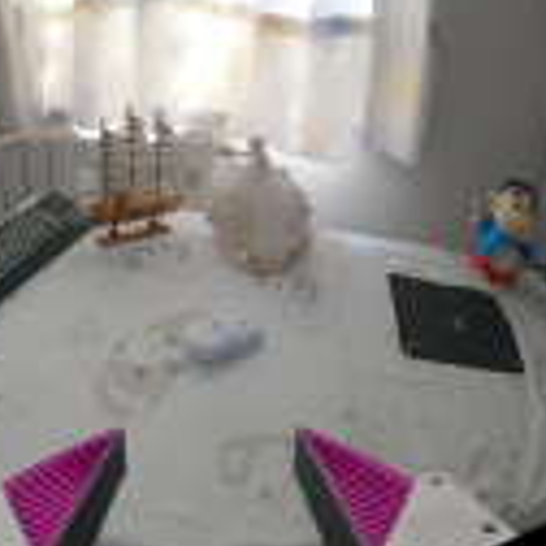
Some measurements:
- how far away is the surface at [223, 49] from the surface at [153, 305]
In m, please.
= 0.62
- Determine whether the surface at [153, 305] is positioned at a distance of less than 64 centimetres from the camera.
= yes
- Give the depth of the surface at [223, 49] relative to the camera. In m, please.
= 0.76
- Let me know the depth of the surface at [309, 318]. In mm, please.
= 538
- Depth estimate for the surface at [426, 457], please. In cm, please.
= 37
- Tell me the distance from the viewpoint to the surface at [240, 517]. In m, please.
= 0.29
